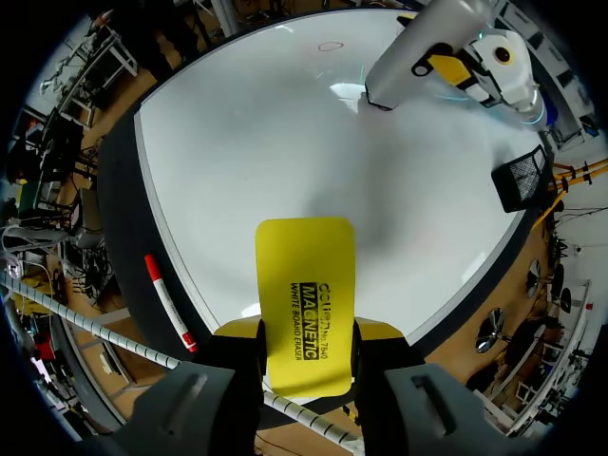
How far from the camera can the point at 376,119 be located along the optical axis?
0.711 ft

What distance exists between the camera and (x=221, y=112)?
223 mm

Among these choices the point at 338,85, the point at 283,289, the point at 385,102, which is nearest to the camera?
the point at 283,289

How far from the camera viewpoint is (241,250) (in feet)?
0.685

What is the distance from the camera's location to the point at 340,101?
0.220m

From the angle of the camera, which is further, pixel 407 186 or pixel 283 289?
pixel 407 186

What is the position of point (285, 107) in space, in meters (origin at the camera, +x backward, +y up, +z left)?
(-0.220, 0.160, 0.030)

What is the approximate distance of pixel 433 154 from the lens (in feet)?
0.696

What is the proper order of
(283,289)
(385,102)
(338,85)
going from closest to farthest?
(283,289) < (385,102) < (338,85)

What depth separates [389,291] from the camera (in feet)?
0.665

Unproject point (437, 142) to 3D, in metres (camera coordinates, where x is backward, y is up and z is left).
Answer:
(-0.213, 0.123, -0.177)

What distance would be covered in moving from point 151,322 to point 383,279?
1.080 ft

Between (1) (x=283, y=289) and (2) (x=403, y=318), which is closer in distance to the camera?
(1) (x=283, y=289)

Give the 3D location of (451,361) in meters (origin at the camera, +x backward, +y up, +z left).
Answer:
(-0.201, -0.200, -0.222)

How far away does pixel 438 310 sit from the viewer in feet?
0.655

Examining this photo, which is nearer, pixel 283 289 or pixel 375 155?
pixel 283 289

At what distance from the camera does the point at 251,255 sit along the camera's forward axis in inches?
8.20

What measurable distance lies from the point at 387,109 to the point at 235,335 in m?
0.288

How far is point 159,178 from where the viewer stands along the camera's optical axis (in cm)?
21.8

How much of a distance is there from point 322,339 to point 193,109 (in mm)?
330

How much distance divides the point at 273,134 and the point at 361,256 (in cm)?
17.4

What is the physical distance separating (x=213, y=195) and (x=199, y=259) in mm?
78

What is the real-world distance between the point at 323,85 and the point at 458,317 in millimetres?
374
